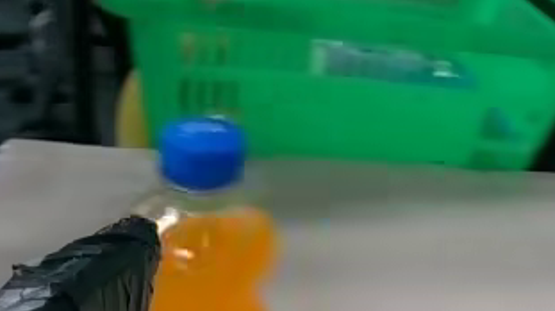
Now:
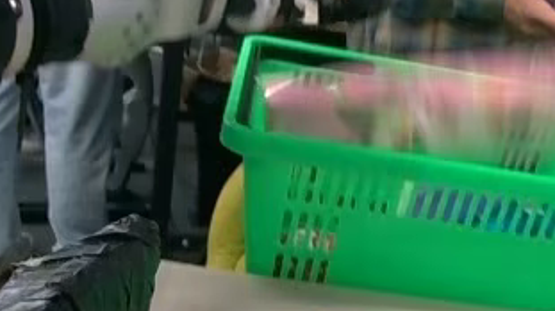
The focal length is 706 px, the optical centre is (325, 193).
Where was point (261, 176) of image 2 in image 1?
[152, 39]
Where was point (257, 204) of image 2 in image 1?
[153, 72]
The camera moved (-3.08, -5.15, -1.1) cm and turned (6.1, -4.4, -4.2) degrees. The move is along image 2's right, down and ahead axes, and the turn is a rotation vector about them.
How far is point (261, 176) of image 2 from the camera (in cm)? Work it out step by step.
Same point in image 1: (152, 39)
Lens distortion: small
Without the rotation = (152, 39) rotated by (-6.1, 4.4, 4.2) degrees = (220, 108)
Parallax in y = 108 - 176 = -68 px
Pixels from centre = 108 - 193 = -85 px
Depth = (focal length * move down - pixels from centre * move ahead) / parallax = (706 * (-5.15) - (-85) * (-1.1)) / (-68) = (-3635.9 - 93.5) / (-68) = -3729.4 / (-68) = 54.8 cm
